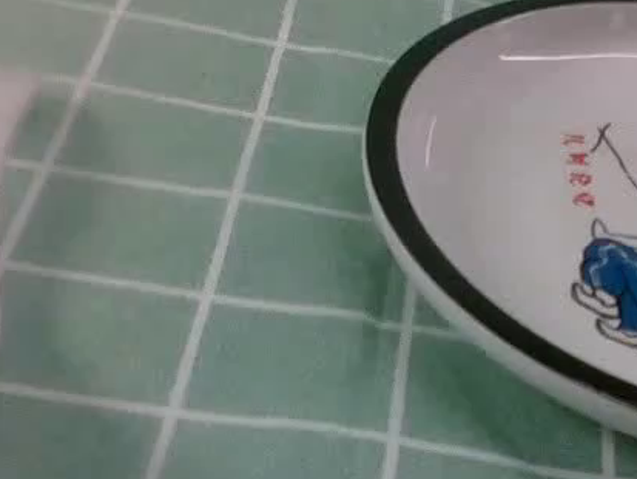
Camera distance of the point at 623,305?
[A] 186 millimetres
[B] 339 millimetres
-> [B]
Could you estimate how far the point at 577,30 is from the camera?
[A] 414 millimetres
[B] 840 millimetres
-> [A]
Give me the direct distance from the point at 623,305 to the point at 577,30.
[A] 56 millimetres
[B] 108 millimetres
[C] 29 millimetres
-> [B]
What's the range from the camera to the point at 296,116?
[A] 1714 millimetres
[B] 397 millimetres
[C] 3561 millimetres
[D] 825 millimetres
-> [B]
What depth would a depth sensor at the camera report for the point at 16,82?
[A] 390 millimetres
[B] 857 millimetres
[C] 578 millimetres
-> [A]
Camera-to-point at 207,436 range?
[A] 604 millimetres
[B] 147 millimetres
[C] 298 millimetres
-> [C]
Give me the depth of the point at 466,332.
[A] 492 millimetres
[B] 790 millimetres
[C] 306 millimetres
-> [C]
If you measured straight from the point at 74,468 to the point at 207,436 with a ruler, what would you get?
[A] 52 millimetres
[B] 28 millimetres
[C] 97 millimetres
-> [B]
